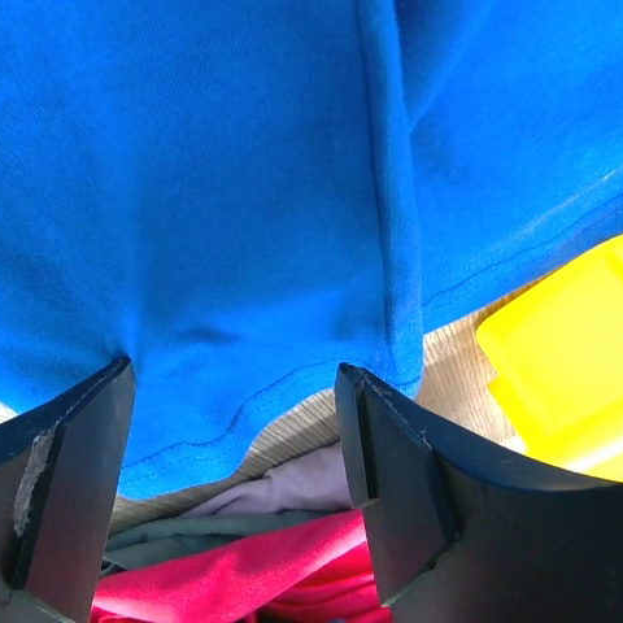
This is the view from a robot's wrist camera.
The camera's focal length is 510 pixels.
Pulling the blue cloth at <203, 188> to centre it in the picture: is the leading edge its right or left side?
right
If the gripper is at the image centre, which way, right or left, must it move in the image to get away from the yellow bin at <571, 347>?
left
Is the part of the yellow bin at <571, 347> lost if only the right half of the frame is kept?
no
